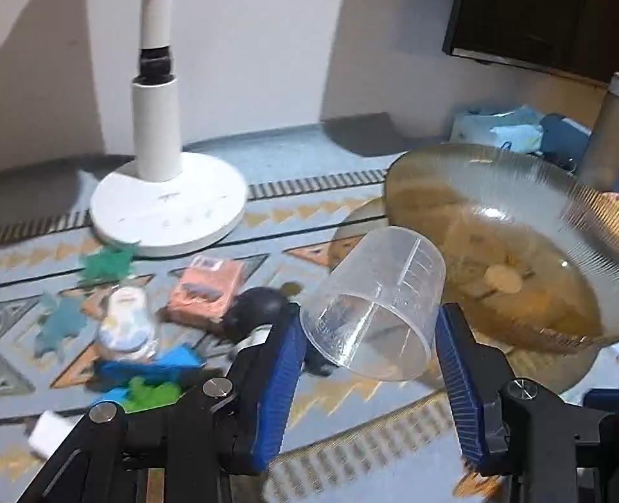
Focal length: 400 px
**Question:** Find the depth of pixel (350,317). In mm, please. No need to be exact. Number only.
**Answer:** 133

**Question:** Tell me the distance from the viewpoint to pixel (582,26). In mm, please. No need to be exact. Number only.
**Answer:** 391

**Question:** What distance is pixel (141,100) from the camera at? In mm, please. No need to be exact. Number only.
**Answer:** 311

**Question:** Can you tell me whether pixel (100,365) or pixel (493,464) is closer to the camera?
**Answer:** pixel (493,464)

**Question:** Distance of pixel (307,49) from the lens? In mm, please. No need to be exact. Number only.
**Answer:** 410

